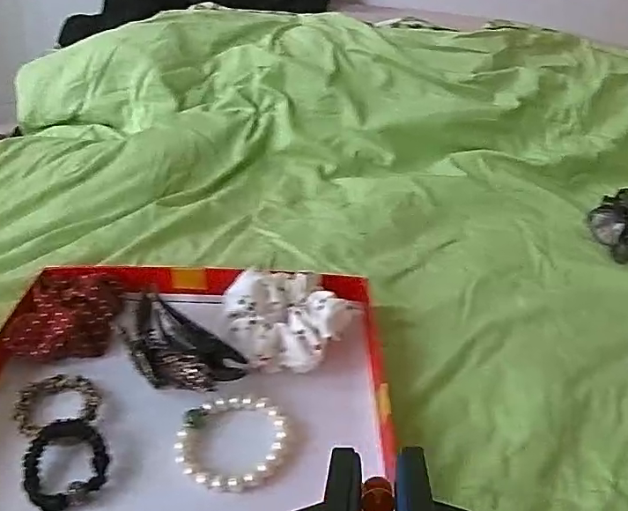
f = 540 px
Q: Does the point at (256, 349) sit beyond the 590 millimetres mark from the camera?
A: no
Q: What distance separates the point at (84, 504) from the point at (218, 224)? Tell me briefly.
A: Around 327 millimetres.
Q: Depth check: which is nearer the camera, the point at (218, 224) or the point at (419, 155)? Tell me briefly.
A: The point at (218, 224) is nearer.
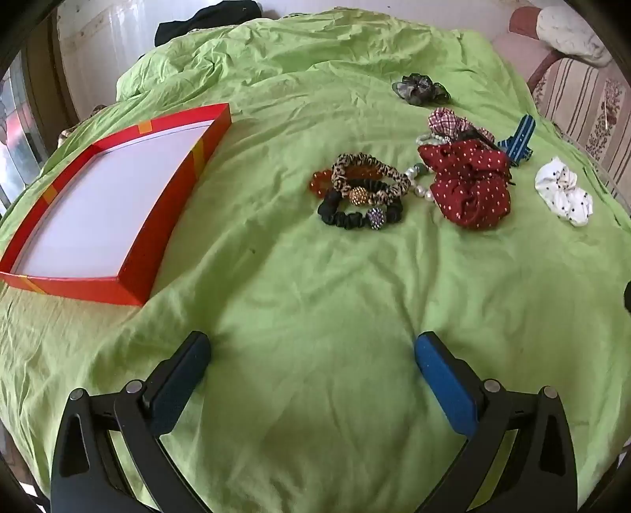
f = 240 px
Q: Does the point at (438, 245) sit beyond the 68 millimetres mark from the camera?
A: yes
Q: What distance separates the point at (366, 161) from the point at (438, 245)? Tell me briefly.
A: Around 89 millimetres.
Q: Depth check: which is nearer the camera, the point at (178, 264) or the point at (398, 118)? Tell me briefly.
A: The point at (178, 264) is nearer.
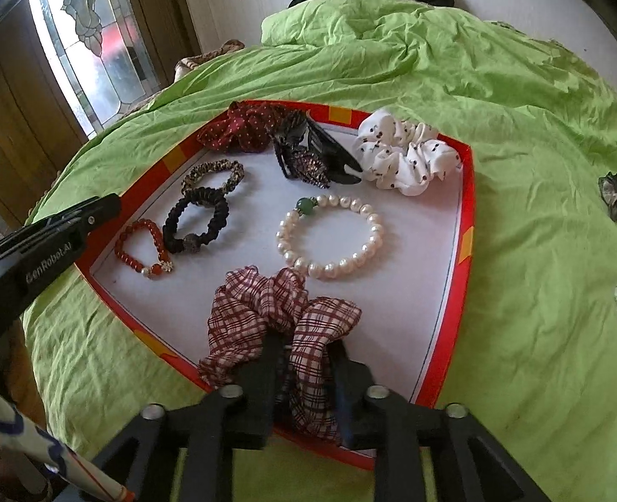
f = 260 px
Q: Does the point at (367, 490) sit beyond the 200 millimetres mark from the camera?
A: no
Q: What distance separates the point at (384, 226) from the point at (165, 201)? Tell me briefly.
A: Around 188 millimetres.
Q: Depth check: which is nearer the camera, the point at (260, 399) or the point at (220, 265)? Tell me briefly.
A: The point at (260, 399) is nearer.
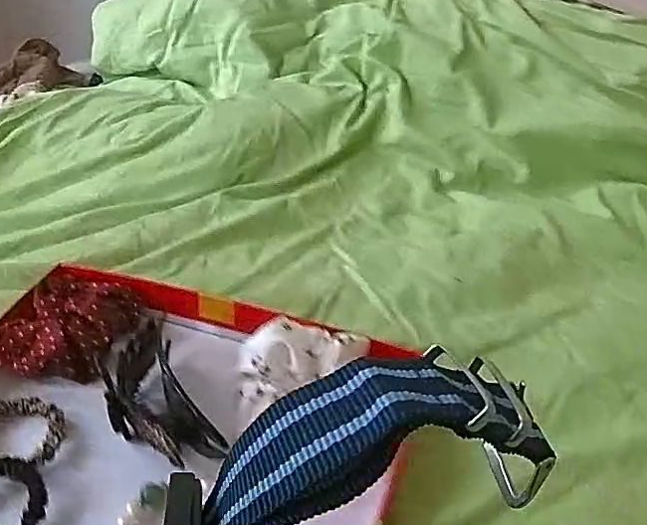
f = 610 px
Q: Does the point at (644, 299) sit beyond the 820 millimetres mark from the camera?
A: no
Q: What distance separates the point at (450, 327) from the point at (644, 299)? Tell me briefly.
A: Around 172 millimetres.
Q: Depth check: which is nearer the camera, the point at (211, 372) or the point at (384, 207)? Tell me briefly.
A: The point at (211, 372) is nearer.
